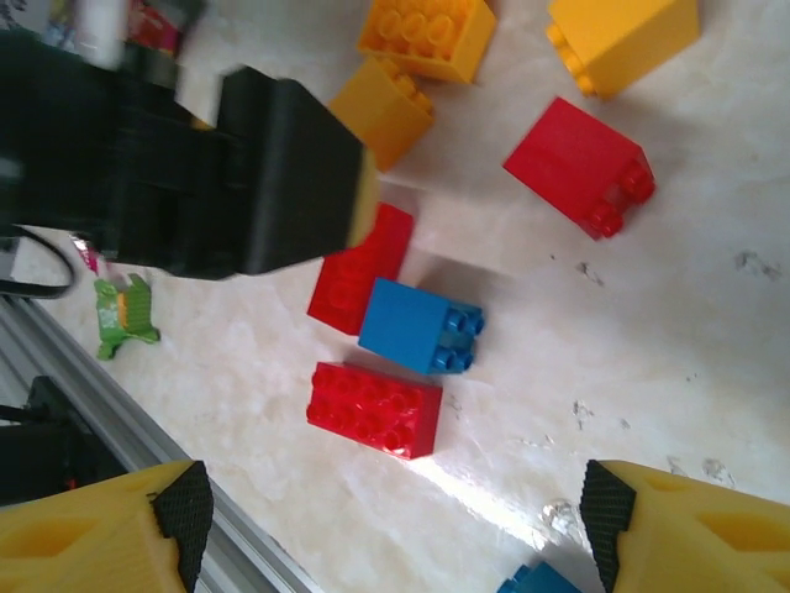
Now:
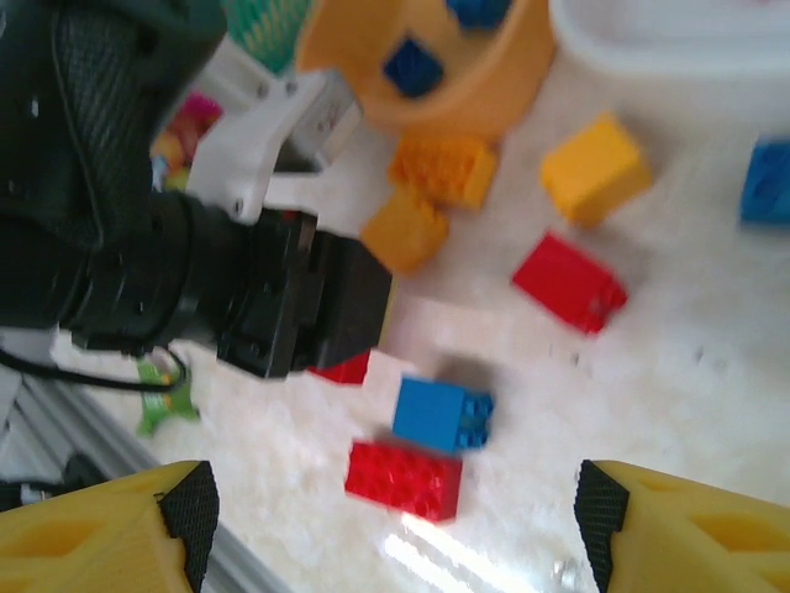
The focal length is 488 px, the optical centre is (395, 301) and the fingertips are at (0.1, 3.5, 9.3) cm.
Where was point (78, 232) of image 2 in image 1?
out of view
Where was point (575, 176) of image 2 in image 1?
[594, 27]
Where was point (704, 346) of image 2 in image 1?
[749, 249]
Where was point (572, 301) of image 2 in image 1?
[582, 189]
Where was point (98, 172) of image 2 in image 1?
out of view
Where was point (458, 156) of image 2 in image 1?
[446, 13]
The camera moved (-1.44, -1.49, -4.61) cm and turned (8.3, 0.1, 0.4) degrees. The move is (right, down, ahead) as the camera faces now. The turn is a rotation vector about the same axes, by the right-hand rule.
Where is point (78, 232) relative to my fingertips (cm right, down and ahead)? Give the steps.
In image 1: out of view, so can't triangulate
Depth by eye ~ 12.8 cm
Right of the camera = (x - centre x) * depth / focal length = (78 - 395) * 12.8 / 488 = -8.3 cm
Down from the camera = (y - centre y) * depth / focal length = (232 - 301) * 12.8 / 488 = -1.8 cm
From the fingertips = (right, down, depth) - fingertips = (-8.3, -1.8, 12.8) - (0.1, 3.5, 9.3) = (-8.4, -5.3, 3.5) cm
Between the fingers? no
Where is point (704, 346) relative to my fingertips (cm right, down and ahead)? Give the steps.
In image 1: (749, 249)
Lens distortion: small
With the camera's turn undone = (749, 249) rotated by (-8.3, -0.1, -0.4) degrees = (746, 317)
Disparity in x = 746 - 704 = 42 px
Pixels from centre = 746 - 395 = 351 px
Depth = (focal length * move right - pixels from centre * move ahead) / disparity = (488 * (-1.44) - 351 * (-4.61)) / 42 = (-702.72 - (-1618.11)) / 42 = 915.39 / 42 = 21.8 cm
Right of the camera ~ 14.0 cm
Down from the camera ~ 2.0 cm
From the fingertips = (right, down, depth) - fingertips = (14.0, 2.0, 21.8) - (0.1, 3.5, 9.3) = (13.9, -1.5, 12.5) cm
Between the fingers? no
